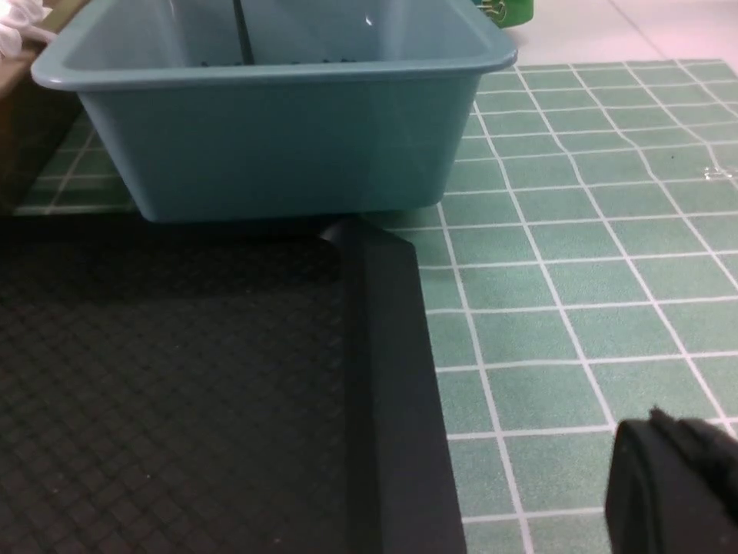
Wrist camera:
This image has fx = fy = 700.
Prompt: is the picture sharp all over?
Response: no, it's a bit soft overall and the dark thing in the bottom right corner is blurry.

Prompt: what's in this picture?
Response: a blue plastic bin and a black tray with a textured bottom sit on a green surface with a white grid, with a dark gripper tip poking in at the lower right.

Prompt: Can you tell if the black tray at pixel <387, 369> is closer to the camera than the blue box at pixel <279, 130>? Return JSON.
Response: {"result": true}

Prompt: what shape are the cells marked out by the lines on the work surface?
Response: they're roughly square, though they look skewed from this angle.

